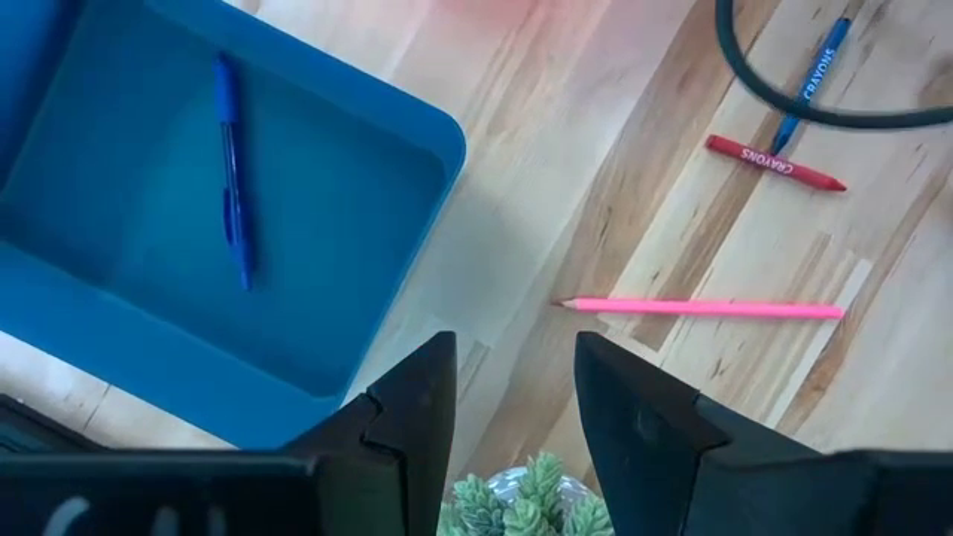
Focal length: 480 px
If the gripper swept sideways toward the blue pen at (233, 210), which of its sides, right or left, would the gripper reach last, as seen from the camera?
Left

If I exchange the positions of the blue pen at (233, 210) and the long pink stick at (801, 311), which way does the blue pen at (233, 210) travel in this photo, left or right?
Right

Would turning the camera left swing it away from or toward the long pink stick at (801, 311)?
Away from

